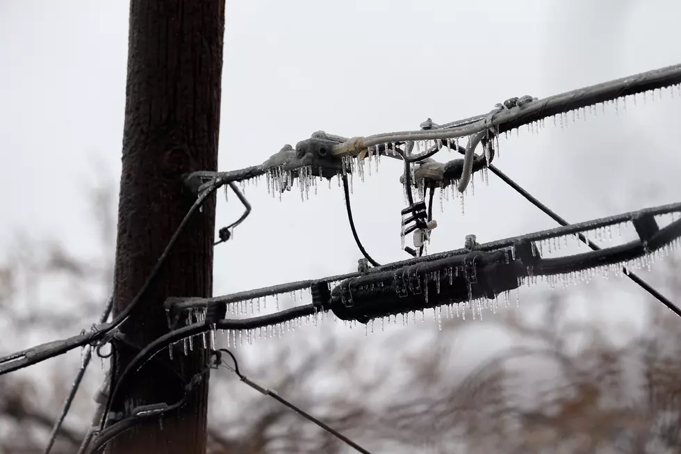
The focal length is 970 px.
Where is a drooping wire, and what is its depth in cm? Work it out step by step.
Location: (352, 223)
Opposite edges: (342, 176), (374, 265)
Size in the image = sqrt((374 - 342)**2 + (265 - 176)**2) = 95 px
Real size ~ 27.9 cm
Distance = focal length * real size / size in the image = 970 * 27.9 / 95 = 284.9 cm
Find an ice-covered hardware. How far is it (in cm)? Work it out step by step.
Location: (428, 287)
Opposite edges: (331, 305), (531, 263)
Size in the image = sqrt((531 - 331)**2 + (305 - 263)**2) = 204 px
Real size ~ 53.2 cm
Distance = focal length * real size / size in the image = 970 * 53.2 / 204 = 253.0 cm
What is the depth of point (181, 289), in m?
2.97
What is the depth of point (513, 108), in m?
2.46
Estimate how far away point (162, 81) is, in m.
3.08
